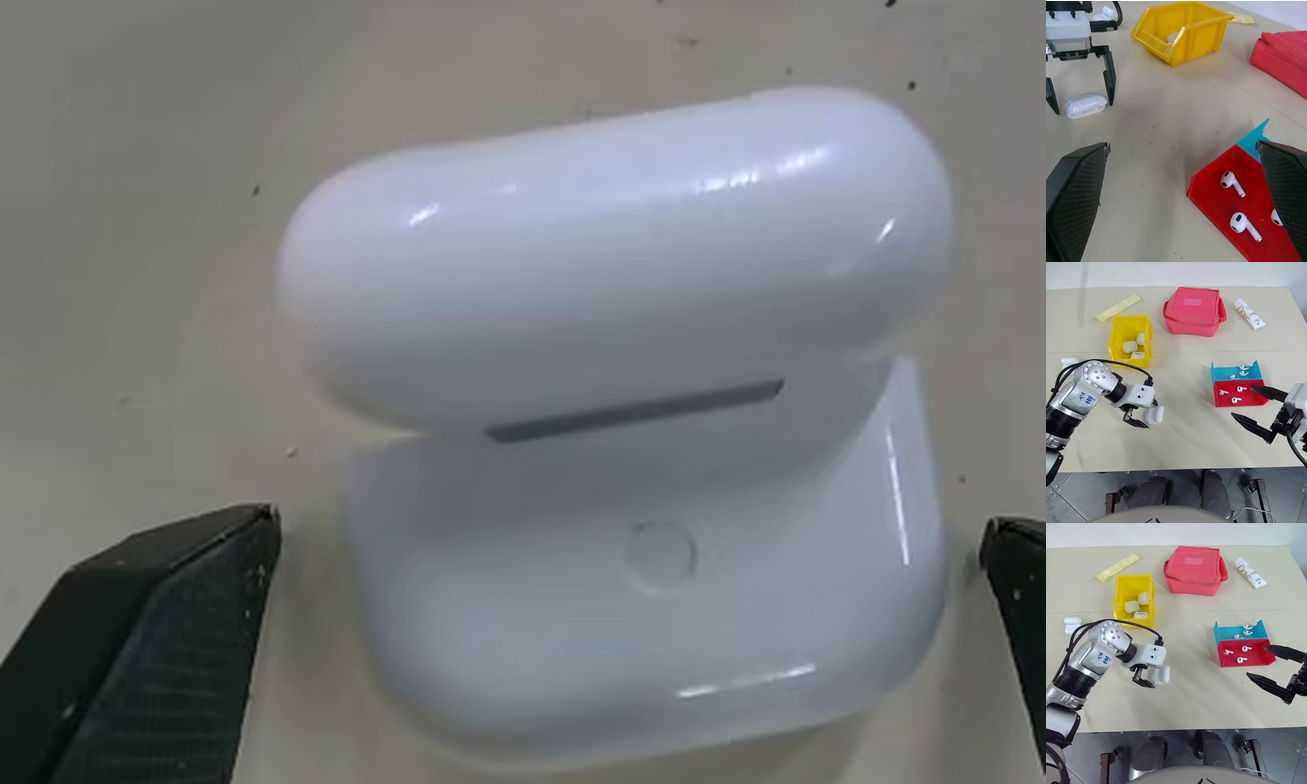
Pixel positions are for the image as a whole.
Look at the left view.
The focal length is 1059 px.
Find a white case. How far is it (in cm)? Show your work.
Location: (627, 429)
Edges: (594, 121), (695, 748)
Size in pixels = sqrt((695 - 594)**2 + (748 - 121)**2) = 635 px
Actual size ~ 5.3 cm
Distance = focal length * actual size / size in pixels = 1059 * 5.3 / 635 = 8.8 cm
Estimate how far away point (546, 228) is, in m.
0.07
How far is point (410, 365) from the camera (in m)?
0.08
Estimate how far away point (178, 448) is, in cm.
11.3
